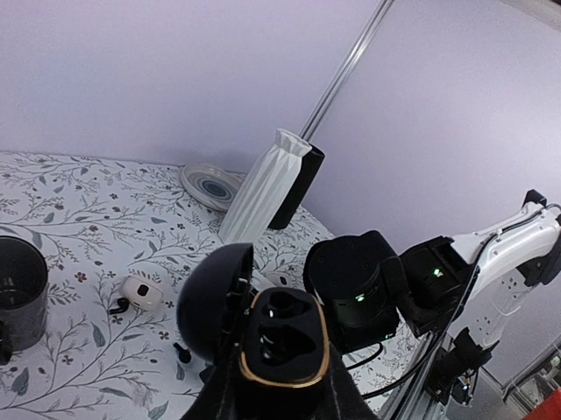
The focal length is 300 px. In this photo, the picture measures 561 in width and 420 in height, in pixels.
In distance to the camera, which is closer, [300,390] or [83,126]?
[300,390]

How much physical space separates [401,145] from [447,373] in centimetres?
61.9

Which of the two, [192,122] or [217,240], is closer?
[217,240]

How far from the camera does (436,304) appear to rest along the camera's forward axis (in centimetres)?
23.3

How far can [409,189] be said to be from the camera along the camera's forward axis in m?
0.799

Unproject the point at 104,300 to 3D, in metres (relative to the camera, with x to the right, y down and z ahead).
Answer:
(-0.220, 0.121, 0.324)

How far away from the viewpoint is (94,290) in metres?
0.327

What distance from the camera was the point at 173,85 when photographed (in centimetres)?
59.6

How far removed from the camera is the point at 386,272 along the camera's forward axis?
8.48 inches

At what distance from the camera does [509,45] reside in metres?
0.580

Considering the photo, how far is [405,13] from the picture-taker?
2.548 feet

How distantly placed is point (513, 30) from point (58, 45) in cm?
109.7

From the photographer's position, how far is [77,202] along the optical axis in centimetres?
43.4

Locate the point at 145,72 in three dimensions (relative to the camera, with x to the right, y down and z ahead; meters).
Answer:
(-0.272, -0.275, 0.533)

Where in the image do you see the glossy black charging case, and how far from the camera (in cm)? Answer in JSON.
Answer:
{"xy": [282, 339], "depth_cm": 7.8}

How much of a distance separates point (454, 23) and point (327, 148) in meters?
0.595

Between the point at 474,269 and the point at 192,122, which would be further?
the point at 192,122

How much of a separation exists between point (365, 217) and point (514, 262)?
62.2 centimetres
